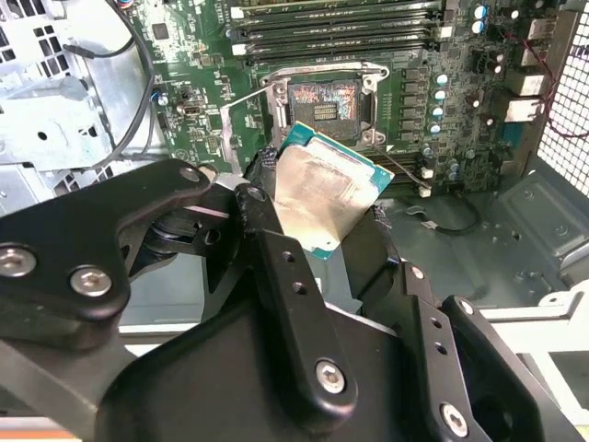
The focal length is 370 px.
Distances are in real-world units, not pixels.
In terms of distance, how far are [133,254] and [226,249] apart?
0.093 feet

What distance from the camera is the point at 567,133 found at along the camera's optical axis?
24.9 centimetres

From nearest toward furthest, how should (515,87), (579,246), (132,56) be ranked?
(579,246), (515,87), (132,56)

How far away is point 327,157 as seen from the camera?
137 millimetres

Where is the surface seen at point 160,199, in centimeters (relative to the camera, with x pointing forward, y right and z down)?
(8.8, -3.2, -0.5)

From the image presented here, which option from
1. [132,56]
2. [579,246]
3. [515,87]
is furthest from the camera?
[132,56]

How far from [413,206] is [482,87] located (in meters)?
0.114

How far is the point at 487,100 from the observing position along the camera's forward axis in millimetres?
298

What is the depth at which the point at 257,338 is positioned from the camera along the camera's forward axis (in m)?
0.070

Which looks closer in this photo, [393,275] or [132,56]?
[393,275]

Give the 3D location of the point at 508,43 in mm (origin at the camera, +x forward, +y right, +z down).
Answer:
(269, 161, -131)

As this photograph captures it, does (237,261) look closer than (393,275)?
Yes

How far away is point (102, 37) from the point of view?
288 mm

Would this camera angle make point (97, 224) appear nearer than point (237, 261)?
Yes

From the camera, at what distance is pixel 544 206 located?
0.850 feet

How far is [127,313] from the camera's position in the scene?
0.256 m

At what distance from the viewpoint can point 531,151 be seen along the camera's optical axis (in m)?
0.290

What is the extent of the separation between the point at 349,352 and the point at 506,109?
27.4 cm

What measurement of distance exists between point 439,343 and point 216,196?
0.073 m

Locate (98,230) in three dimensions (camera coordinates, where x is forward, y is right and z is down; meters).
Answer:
(0.070, -0.038, 0.002)

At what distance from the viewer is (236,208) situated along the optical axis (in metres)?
0.108
